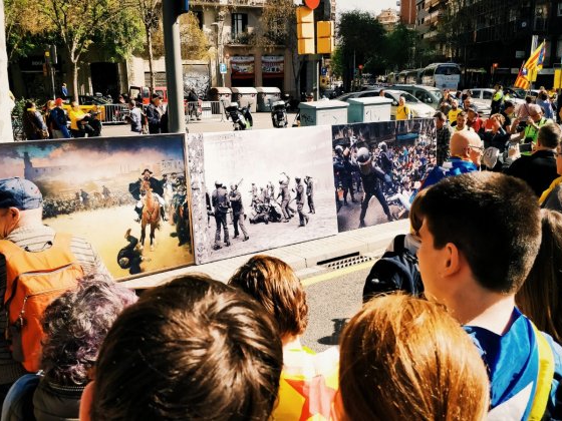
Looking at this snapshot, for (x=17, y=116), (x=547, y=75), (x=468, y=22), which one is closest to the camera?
(x=17, y=116)

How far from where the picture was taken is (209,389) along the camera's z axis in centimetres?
98

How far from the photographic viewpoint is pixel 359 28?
215ft

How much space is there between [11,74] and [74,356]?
4535cm

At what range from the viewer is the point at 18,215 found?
9.35 feet

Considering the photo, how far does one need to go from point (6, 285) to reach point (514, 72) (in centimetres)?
6498

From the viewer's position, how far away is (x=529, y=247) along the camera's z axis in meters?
1.84

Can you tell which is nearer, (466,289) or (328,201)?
(466,289)

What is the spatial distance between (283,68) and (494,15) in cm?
2875

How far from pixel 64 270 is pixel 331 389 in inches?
61.8

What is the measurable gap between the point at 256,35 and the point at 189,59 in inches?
381

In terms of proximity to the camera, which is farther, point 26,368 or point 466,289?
point 26,368

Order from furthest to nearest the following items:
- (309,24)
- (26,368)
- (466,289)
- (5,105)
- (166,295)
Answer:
(309,24) > (5,105) > (26,368) > (466,289) > (166,295)

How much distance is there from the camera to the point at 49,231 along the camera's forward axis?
9.26 feet

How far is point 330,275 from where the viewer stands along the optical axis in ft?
21.6

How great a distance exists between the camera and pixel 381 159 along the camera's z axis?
8.49 metres

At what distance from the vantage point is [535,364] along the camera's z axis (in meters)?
1.60

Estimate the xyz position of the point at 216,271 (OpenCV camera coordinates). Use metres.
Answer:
(-0.76, 0.71, 6.36)

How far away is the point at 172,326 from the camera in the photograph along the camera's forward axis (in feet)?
3.31

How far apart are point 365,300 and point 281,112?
21.5 m

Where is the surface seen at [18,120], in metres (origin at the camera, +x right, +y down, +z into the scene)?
(-8.83, -3.02, 18.28)

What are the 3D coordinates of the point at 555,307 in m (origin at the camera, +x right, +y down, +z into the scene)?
(1.09, 0.38, 2.17)

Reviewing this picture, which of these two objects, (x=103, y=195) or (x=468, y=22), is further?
(x=468, y=22)
